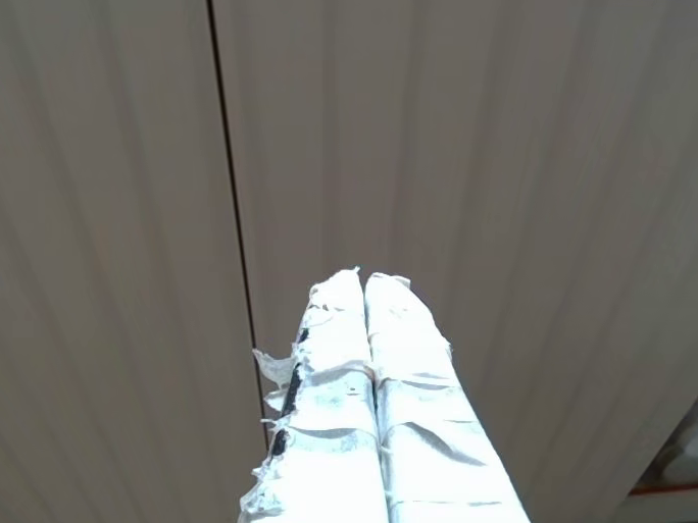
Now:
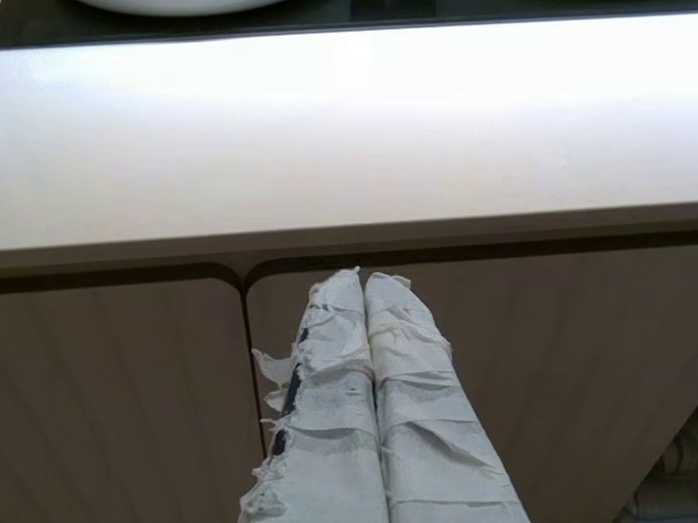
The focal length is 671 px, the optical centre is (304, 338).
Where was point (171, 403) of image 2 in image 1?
[62, 67]
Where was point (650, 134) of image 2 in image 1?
out of view
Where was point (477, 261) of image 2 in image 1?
out of view
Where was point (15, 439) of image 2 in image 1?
out of view
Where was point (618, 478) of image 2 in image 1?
out of view
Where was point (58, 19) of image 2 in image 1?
out of view
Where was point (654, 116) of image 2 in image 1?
out of view
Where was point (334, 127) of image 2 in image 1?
out of view
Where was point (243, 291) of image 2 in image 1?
out of view
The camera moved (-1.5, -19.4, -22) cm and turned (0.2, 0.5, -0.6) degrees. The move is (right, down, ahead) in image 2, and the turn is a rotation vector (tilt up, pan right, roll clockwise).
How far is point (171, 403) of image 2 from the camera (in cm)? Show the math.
In image 1: (62, 67)
Lens distortion: small
Without the rotation = (62, 67) rotated by (-0.2, -0.5, 0.6) degrees = (59, 66)
Disparity in y = 66 - 403 = -337 px
Pixels from centre = 66 - 338 = -272 px
Depth = (focal length * move down - pixels from centre * move ahead) / disparity = (671 * (-19.4) - (-272) * (-22)) / (-337) = (-13017.4 - 5984) / (-337) = -19001.4 / (-337) = 56.4 cm
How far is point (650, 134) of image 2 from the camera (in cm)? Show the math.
In image 1: out of view, so can't triangulate
Estimated depth: about 49.9 cm
